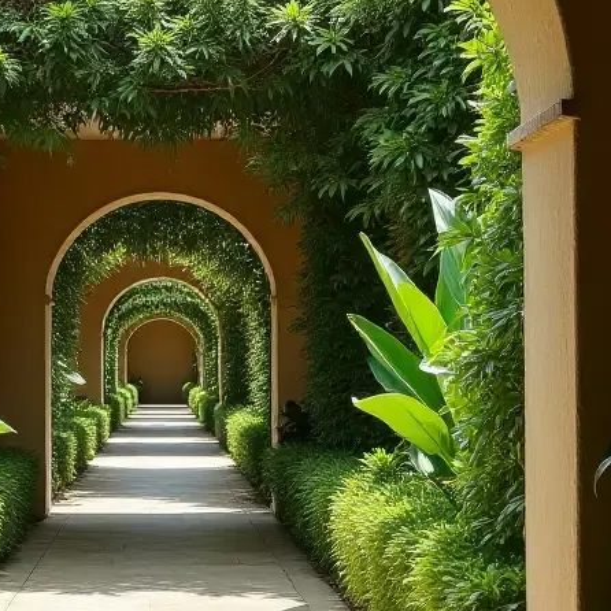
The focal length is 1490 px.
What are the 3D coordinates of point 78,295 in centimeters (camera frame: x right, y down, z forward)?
(-264, -12, 1723)

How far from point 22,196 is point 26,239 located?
390mm

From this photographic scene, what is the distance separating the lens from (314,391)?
11.7m

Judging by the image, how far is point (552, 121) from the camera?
3960 millimetres

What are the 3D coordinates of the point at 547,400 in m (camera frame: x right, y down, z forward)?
(0.66, 0.26, 4.17)

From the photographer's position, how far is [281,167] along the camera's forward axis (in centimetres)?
1027

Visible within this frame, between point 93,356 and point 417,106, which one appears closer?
point 417,106

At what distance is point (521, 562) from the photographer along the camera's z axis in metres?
5.07

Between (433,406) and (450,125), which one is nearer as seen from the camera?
(433,406)

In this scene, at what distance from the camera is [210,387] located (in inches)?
1227

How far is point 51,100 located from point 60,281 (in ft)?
21.0

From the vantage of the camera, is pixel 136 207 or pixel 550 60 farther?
pixel 136 207

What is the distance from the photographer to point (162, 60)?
9.03 metres

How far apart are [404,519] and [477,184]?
6.38ft

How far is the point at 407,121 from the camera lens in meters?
8.79

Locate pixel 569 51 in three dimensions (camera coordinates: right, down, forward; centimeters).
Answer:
(66, -64, 387)

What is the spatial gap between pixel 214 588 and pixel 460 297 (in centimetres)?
388

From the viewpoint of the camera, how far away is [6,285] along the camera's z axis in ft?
43.6

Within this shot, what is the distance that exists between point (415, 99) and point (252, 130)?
6.45 ft

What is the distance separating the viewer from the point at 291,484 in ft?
37.3

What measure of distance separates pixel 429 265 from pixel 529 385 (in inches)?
151

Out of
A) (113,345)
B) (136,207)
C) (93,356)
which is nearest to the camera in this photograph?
(136,207)

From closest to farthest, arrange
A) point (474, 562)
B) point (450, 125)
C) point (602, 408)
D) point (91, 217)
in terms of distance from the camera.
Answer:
point (602, 408) → point (474, 562) → point (450, 125) → point (91, 217)
